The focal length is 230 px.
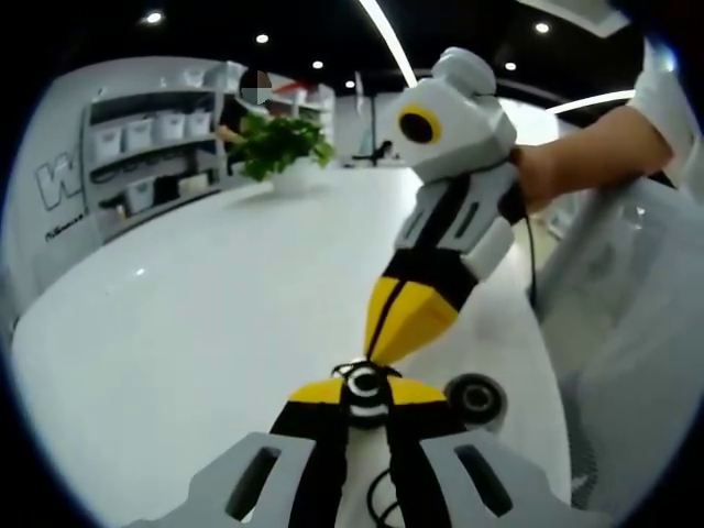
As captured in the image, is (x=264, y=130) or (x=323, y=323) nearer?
(x=323, y=323)

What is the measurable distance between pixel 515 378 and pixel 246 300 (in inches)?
10.11

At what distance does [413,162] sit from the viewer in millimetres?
149

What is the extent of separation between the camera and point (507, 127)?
10.2 centimetres

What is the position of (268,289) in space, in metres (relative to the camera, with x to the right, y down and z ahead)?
(-0.100, 0.022, 0.243)

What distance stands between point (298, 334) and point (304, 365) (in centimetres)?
3.3

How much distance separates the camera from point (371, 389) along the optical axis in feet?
0.385

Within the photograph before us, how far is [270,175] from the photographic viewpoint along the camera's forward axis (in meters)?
0.694

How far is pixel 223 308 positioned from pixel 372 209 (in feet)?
1.313

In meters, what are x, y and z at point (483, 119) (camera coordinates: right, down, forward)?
(0.066, -0.080, 0.092)

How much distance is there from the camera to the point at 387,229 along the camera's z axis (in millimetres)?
408

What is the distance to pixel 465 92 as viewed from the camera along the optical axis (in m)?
0.095

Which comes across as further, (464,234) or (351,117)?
(351,117)

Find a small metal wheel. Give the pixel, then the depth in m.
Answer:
(365, 394), 0.112 m

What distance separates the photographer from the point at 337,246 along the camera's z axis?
0.342 m

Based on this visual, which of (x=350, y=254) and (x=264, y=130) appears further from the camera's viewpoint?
(x=264, y=130)

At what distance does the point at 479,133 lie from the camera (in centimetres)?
9.8

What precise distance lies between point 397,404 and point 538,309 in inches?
9.11
